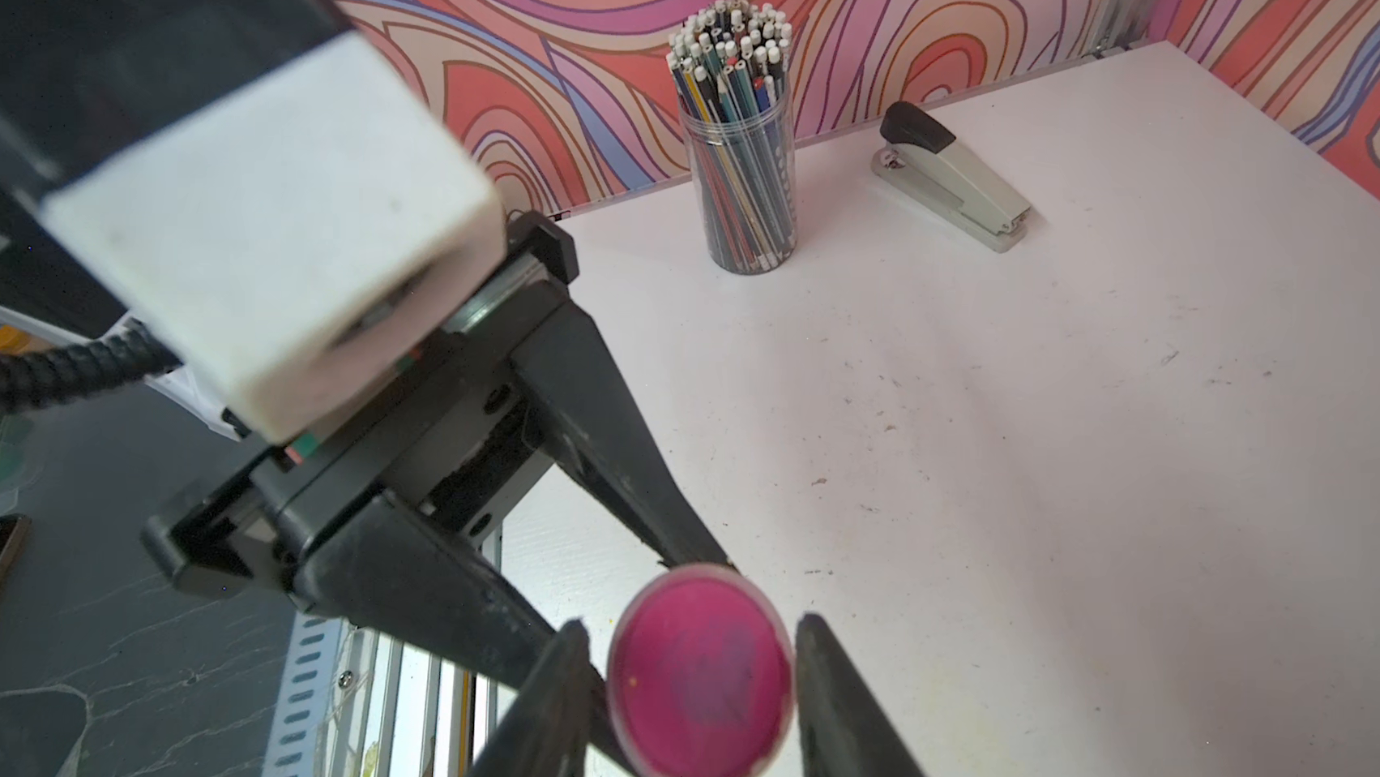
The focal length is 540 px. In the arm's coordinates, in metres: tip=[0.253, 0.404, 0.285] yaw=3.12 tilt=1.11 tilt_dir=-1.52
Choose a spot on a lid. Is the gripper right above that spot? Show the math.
Lid: pixel (702, 649)
Going straight down, the gripper lands at: (763, 736)
Error right in the image ≈ 0.001 m
Error up in the image ≈ -0.001 m
Image right, in the arm's axes = (cos(yaw), sin(yaw)) = (cos(3.12), sin(3.12)) = (-1.000, 0.022)
Image up, in the arm's axes = (-sin(yaw), cos(yaw)) = (-0.022, -1.000)
Move = error right × image right + error up × image up = 0.001 × (-1.000, 0.022) + (-0.001) × (-0.022, -1.000) = (-0.001, 0.001) m
Target = tip + move = (0.253, 0.404) + (-0.001, 0.001) = (0.252, 0.405) m
Length of the move = √((-0.001)² + 0.001²) = 0.001 m
Lined up (within 0.02 m)? 0.001 < 0.02, so yes
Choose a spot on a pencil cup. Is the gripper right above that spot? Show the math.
Pencil cup: pixel (741, 156)
Going straight down, the gripper lands at: (763, 736)
Error right in the image ≈ 0.010 m, after correcting for the viewing angle (in raw pixels, the point is left of the landing spot)
Error up in the image ≈ 0.323 m
Image right, in the arm's axes = (cos(yaw), sin(yaw)) = (cos(3.12), sin(3.12)) = (-1.000, 0.022)
Image up, in the arm's axes = (-sin(yaw), cos(yaw)) = (-0.022, -1.000)
Move = error right × image right + error up × image up = 0.010 × (-1.000, 0.022) + 0.323 × (-0.022, -1.000) = (-0.017, -0.323) m
Target = tip + move = (0.253, 0.404) + (-0.017, -0.323) = (0.236, 0.081) m
Length of the move = √((-0.017)² + (-0.323)²) = 0.323 m
Lined up (within 0.02 m)? 0.323 ≥ 0.02, so no
